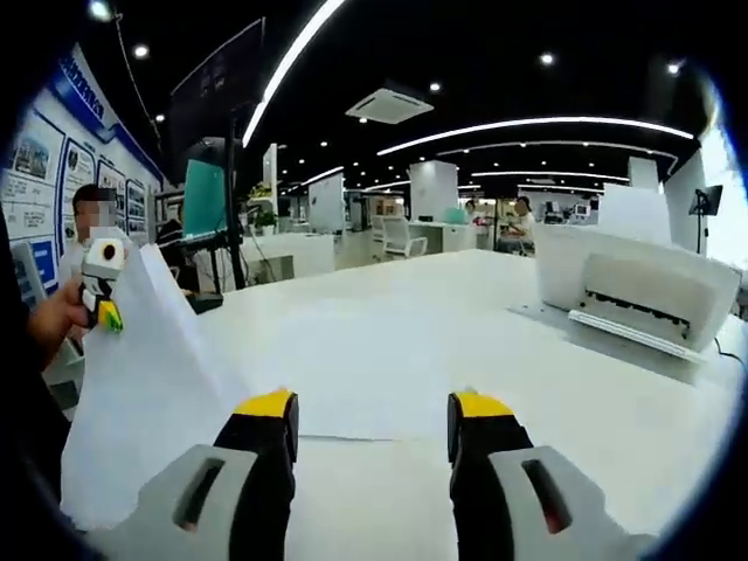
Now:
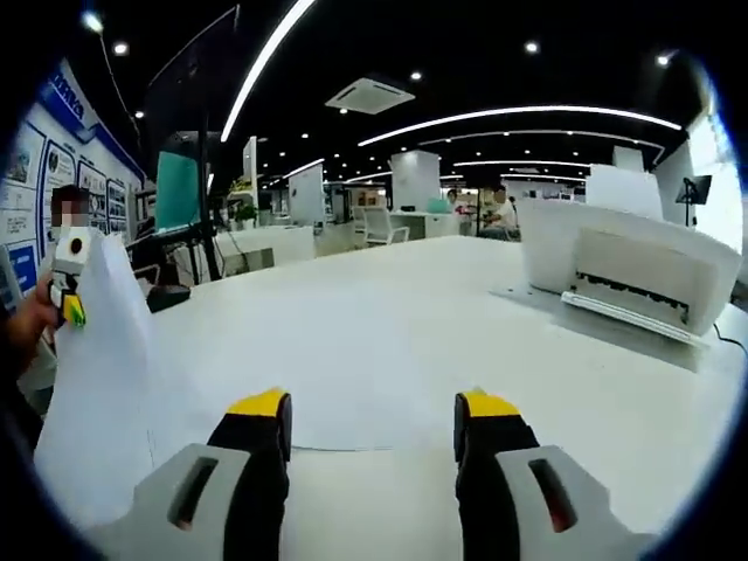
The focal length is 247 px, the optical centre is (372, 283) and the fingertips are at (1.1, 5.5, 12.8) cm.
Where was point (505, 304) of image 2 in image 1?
[518, 320]
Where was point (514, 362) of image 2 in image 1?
[527, 372]
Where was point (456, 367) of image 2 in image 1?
[466, 375]
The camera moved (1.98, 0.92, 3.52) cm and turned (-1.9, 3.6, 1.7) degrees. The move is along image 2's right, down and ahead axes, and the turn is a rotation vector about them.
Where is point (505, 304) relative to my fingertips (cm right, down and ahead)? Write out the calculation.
In image 1: (518, 320)
Lens distortion: too large to triangulate
Depth ≈ 30.5 cm
Right of the camera ≈ 18.3 cm
Down from the camera ≈ 2.8 cm
From the fingertips = (right, down, depth) - fingertips = (18.3, 2.8, 30.5) - (1.1, 5.5, 12.8) = (17.2, -2.7, 17.7) cm
Between the fingers? no
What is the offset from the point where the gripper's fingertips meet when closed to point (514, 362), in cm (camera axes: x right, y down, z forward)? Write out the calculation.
In image 1: (527, 372)
Lens distortion: too large to triangulate
Depth ≈ 18.3 cm
Right of the camera ≈ 12.5 cm
Down from the camera ≈ 7.0 cm
From the fingertips = (right, down, depth) - fingertips = (12.5, 7.0, 18.3) - (1.1, 5.5, 12.8) = (11.4, 1.5, 5.5) cm
Between the fingers? no
